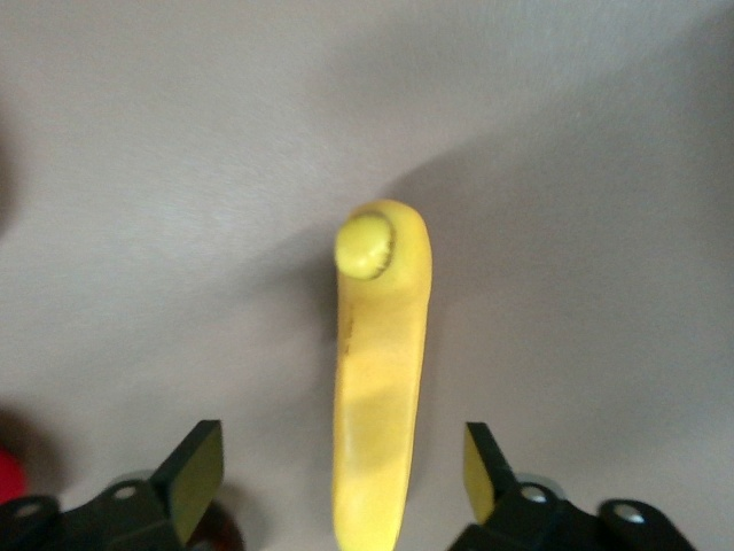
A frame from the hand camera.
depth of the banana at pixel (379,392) 19.3 cm
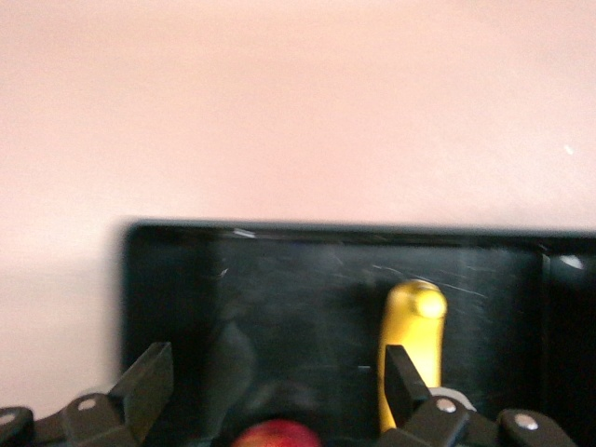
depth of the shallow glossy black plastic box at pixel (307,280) 29.3 cm
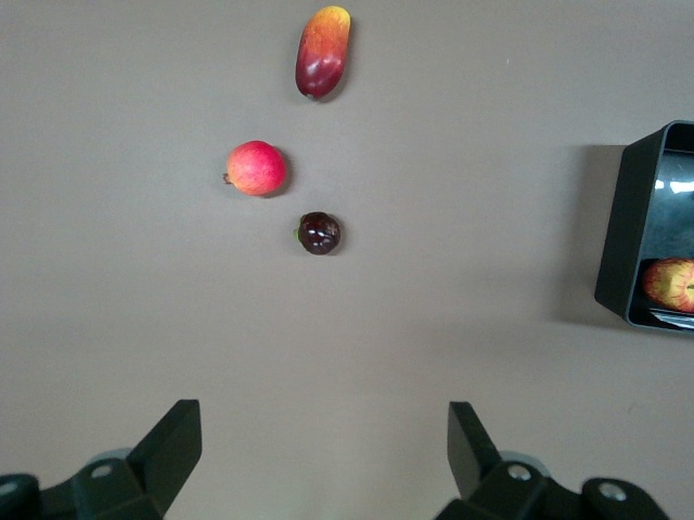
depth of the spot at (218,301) 65.6 cm
